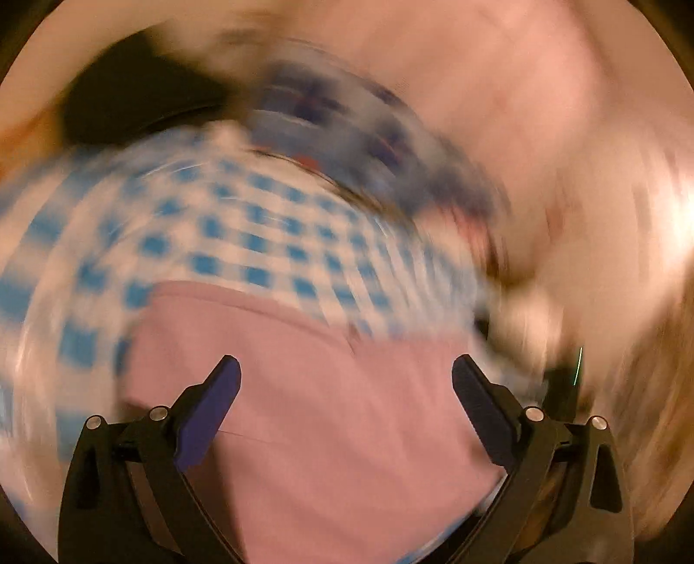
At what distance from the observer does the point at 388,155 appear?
1.05 metres

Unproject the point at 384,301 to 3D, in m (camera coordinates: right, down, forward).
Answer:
(0.105, 0.051, 0.706)

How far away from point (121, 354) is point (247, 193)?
0.53 m

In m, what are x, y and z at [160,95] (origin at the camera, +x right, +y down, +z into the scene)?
(-0.450, -0.455, 0.410)

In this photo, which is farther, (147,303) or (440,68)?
(440,68)

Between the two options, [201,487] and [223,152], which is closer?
[201,487]

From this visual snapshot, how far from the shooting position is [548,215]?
139.7 cm

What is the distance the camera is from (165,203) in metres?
0.43

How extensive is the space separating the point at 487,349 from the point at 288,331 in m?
0.72

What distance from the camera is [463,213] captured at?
147.9 cm

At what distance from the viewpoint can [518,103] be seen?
0.94 m

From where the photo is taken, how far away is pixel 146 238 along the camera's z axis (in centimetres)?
37.0

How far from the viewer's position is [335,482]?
27.2cm

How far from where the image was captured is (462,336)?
791 mm

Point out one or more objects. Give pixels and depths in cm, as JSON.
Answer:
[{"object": "pink garment", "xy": [330, 391], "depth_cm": 38.4}, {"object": "checked cloth", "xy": [243, 234], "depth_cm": 57.8}]

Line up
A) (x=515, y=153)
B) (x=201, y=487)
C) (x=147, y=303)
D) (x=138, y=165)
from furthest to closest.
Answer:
(x=515, y=153) → (x=138, y=165) → (x=147, y=303) → (x=201, y=487)

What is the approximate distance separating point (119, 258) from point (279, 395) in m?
0.33

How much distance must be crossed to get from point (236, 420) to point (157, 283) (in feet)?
0.78
